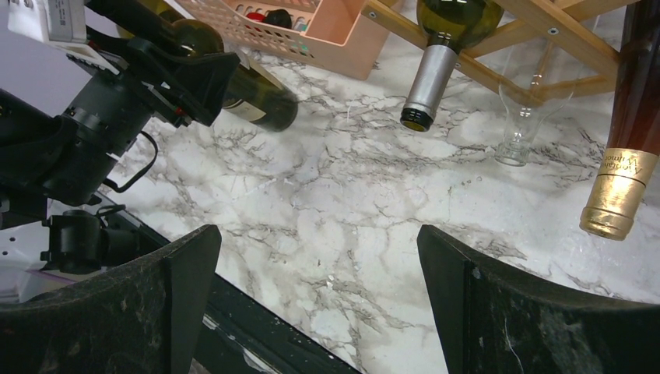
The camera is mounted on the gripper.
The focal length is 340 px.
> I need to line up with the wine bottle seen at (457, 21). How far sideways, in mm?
109 mm right.
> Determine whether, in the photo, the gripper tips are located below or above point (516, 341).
Above.
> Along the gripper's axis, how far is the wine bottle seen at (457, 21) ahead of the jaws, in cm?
20.1 cm.
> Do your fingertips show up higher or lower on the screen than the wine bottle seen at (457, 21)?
Lower.
